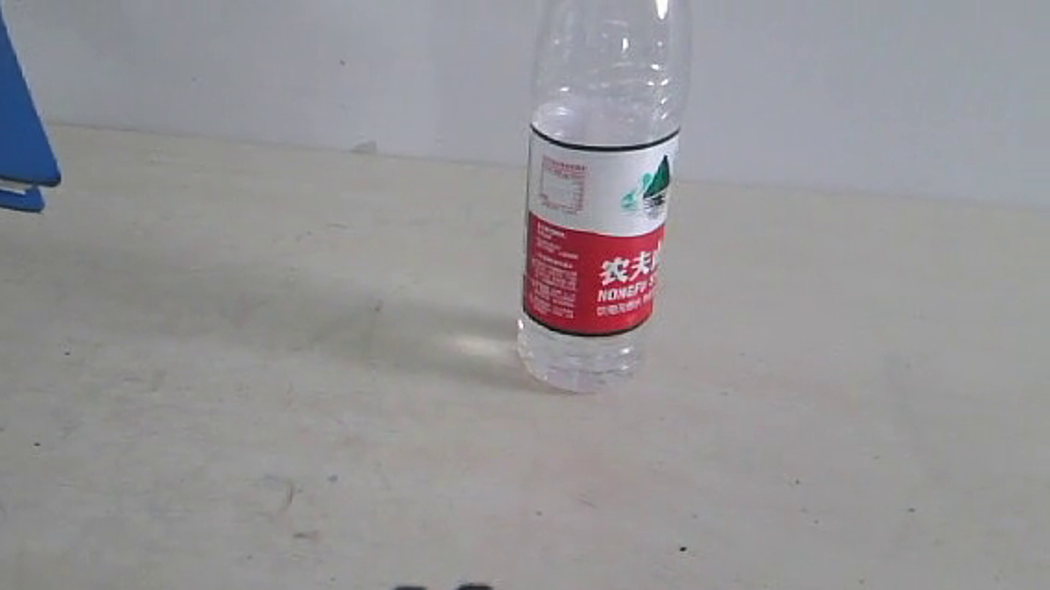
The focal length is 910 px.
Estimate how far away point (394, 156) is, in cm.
68.3
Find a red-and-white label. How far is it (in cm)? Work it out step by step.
Pixel: (596, 202)
Edge pixels: (528, 232), (663, 238)
Size in pixels = sqrt((663 - 528)^2 + (238 - 232)^2) = 135 px
True size ≈ 6.0 cm
Depth = focal length * true size / size in pixels = 910 * 6.0 / 135 = 40.4 cm
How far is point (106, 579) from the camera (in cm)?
34.6
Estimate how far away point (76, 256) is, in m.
0.554
